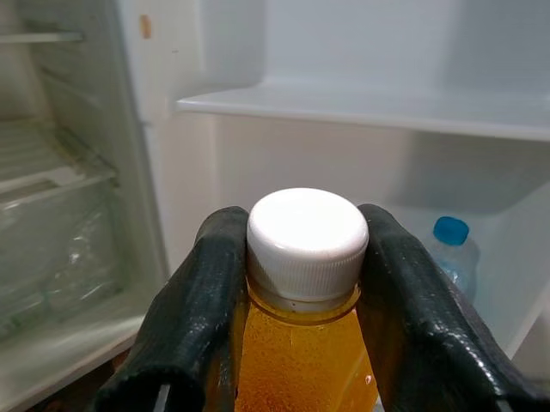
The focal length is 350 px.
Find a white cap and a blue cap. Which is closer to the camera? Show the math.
White cap: pixel (308, 233), depth ≈ 7.5 cm
Blue cap: pixel (451, 231), depth ≈ 31.1 cm
Depths: 7.5 < 31.1
Closer: white cap
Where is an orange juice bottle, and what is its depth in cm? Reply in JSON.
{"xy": [304, 364], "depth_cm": 8.9}
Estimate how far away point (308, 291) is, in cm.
7.4
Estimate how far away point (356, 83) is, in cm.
29.0
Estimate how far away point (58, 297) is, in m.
0.529
